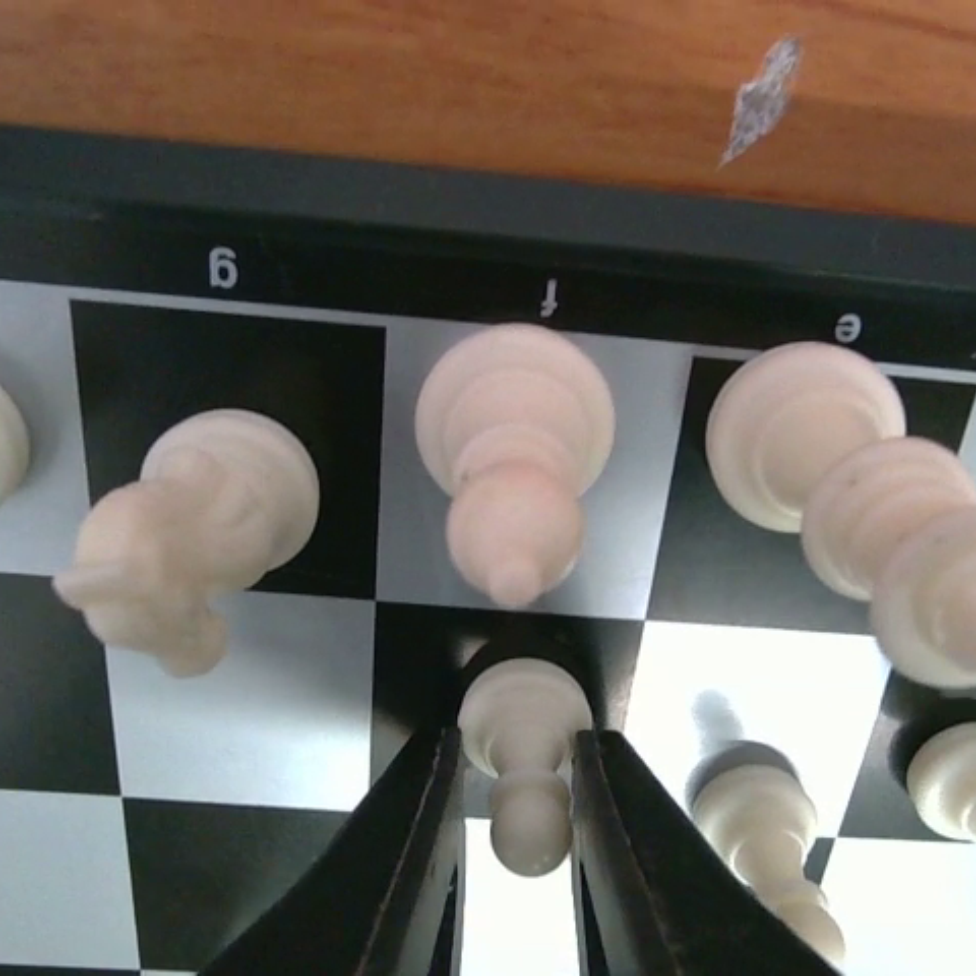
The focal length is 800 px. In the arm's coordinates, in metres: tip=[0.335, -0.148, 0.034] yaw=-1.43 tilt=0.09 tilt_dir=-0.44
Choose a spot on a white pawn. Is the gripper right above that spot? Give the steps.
White pawn: pixel (972, 777)
Where the gripper would land: (521, 778)
Offset right in the picture ≈ 0.055 m
Offset up in the picture ≈ -0.001 m
Picture right, in the arm's axes = (cos(yaw), sin(yaw)) = (cos(-1.43), sin(-1.43)) = (0.140, -0.990)
Picture up, in the arm's axes = (-sin(yaw), cos(yaw)) = (0.990, 0.140)
Move = offset right · picture right + offset up · picture up = 0.055 · (0.140, -0.990) + (-0.001) · (0.990, 0.140) = (0.007, -0.055) m
Goal = tip + move = (0.335, -0.148) + (0.007, -0.055) = (0.342, -0.203) m
Distance to move = √(0.007² + (-0.055)²) = 0.055 m
Lined up (within 0.02 m)? 0.055 ≥ 0.02, so no
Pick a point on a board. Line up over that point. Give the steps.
Board: pixel (86, 812)
Where the gripper would land: (521, 778)
Offset right in the picture ≈ -0.056 m
Offset up in the picture ≈ -0.009 m
Picture right, in the arm's axes = (cos(yaw), sin(yaw)) = (cos(-1.43), sin(-1.43)) = (0.140, -0.990)
Picture up, in the arm's axes = (-sin(yaw), cos(yaw)) = (0.990, 0.140)
Move = offset right · picture right + offset up · picture up = -0.056 · (0.140, -0.990) + (-0.009) · (0.990, 0.140) = (-0.017, 0.054) m
Goal = tip + move = (0.335, -0.148) + (-0.017, 0.054) = (0.318, -0.094) m
Distance to move = √((-0.017)² + 0.054²) = 0.057 m
Lined up before the move (within 0.02 m)? 0.057 ≥ 0.02, so no
